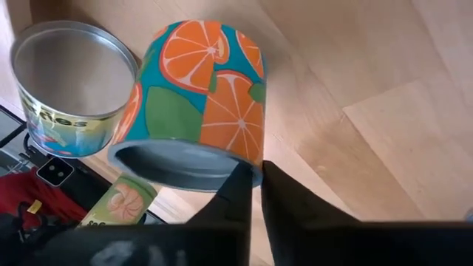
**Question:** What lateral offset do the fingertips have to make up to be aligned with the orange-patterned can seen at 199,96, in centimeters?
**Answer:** In the left-right direction, the orange-patterned can seen at 199,96 is displaced from the claw by 2.3 centimetres to the left.

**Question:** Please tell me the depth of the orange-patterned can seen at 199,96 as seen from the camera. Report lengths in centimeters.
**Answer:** Relative to the camera, the orange-patterned can seen at 199,96 sits at a depth of 8.4 centimetres.

